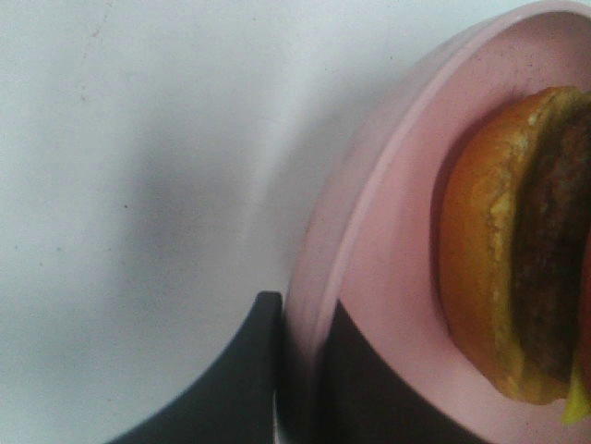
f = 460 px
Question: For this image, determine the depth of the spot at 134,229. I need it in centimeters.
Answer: 16.1 centimeters from the camera.

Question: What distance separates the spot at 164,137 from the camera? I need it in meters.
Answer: 0.166 meters from the camera.

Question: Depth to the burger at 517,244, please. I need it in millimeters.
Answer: Estimated at 132 millimeters.

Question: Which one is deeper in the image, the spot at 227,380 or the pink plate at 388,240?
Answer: The pink plate at 388,240 lies farther out.

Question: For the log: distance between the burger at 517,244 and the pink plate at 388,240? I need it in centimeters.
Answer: Looks like 3.6 centimeters.

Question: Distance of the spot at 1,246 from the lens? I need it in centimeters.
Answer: The depth is 14.1 centimeters.

